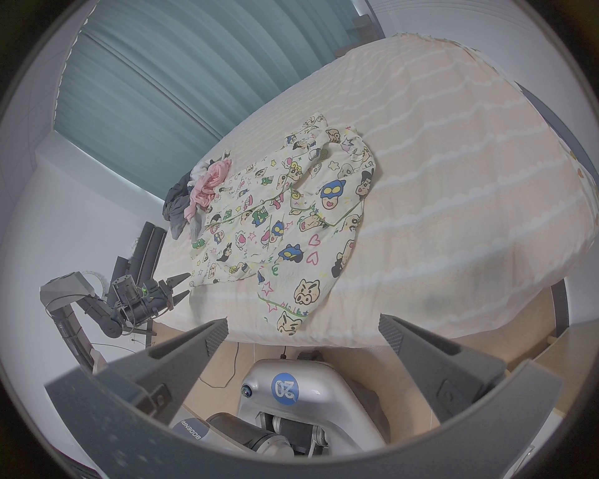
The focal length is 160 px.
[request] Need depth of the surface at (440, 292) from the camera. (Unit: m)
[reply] Its depth is about 0.159 m.
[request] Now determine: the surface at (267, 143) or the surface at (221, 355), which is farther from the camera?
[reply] the surface at (221, 355)
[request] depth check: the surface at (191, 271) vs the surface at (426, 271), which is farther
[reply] The surface at (191, 271) is farther.
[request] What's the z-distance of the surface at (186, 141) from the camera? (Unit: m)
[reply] I'd estimate 1.420 m.
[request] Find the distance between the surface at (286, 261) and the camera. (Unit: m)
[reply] I'd say 0.287 m.
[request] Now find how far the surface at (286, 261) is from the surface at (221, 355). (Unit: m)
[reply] They're about 1.037 m apart.
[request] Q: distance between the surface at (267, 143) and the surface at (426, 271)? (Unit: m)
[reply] Estimated: 0.668 m.
